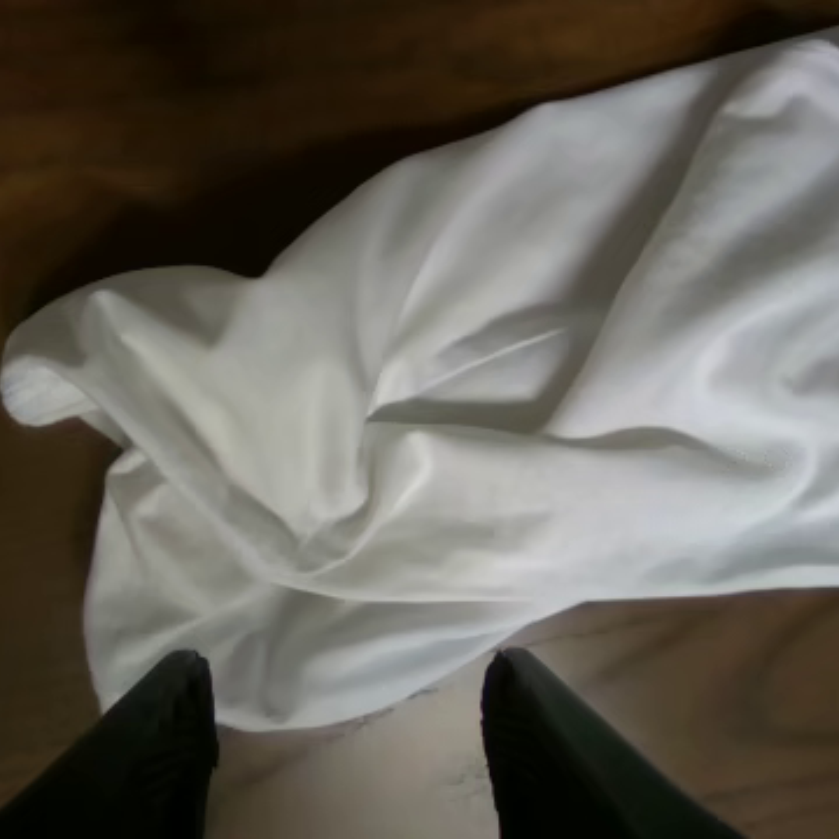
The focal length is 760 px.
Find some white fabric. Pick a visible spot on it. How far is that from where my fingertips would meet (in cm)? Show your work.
Where the fingertips would meet: pixel (344, 689), depth ≈ 9.5 cm
White fabric: pixel (595, 374), depth ≈ 19.5 cm
Forward = object depth − fingertip depth = 19.5 − 9.5 = 10.0 cm
Right of the fingertips ≈ 6.4 cm
Down from the fingertips ≈ -4.6 cm
Straight-line distance = √(forward² + right² + down²) = √(10.0² + 6.4² + (-4.6)²) = 12.7 cm
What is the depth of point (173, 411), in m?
0.193
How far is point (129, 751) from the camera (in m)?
0.067
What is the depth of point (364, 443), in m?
0.200
